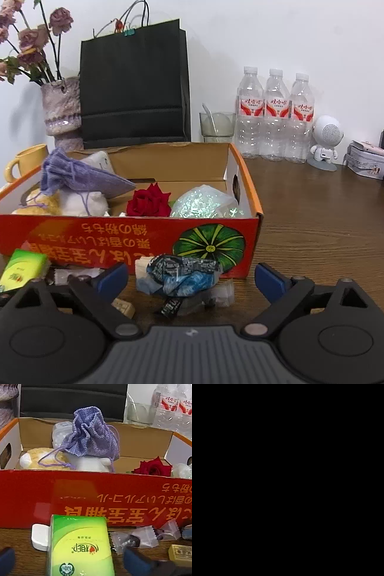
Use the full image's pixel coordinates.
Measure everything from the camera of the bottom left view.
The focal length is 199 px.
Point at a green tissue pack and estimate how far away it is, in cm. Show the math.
Location: (80, 554)
Edges: (47, 553), (111, 553)
Apparent size = 111 - 47 = 64 px
True size: about 5.0 cm
Distance from the camera = focal length * true size / apparent size = 199 * 5.0 / 64 = 15.5 cm
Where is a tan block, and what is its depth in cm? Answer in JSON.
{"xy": [184, 555], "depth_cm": 16.6}
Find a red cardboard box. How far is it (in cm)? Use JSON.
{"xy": [17, 506], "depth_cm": 18.6}
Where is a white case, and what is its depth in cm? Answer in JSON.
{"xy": [40, 536], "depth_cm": 17.8}
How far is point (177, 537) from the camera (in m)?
0.187
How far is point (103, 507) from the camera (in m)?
0.189
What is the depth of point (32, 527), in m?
0.186
